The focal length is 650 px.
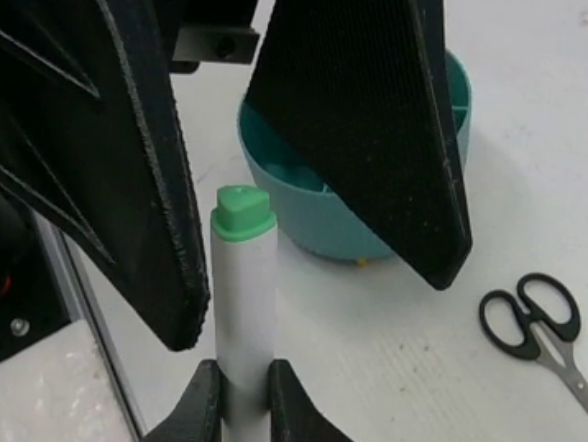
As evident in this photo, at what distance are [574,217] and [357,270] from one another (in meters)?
0.152

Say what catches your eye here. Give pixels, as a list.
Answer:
- teal container (283,176)

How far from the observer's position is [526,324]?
41.1cm

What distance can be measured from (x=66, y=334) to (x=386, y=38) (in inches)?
15.06

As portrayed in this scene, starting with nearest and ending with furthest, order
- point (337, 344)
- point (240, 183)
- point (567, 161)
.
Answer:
point (337, 344)
point (567, 161)
point (240, 183)

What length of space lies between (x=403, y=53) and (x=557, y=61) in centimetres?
44.2

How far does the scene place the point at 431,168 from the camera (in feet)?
0.481

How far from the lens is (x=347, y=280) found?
45.6cm

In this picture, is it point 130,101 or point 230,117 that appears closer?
point 130,101

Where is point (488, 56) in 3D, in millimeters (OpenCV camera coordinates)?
(160, -135, 558)

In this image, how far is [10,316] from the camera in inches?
18.57

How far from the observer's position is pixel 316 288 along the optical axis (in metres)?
0.457

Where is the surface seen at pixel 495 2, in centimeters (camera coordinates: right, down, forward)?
(17.5, -19.0, 59.5)

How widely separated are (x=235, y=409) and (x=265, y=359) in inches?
0.51

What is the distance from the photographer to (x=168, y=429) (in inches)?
3.80

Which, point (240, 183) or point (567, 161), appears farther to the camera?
point (240, 183)

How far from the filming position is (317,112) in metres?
0.173

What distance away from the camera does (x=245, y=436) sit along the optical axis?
5.47 inches
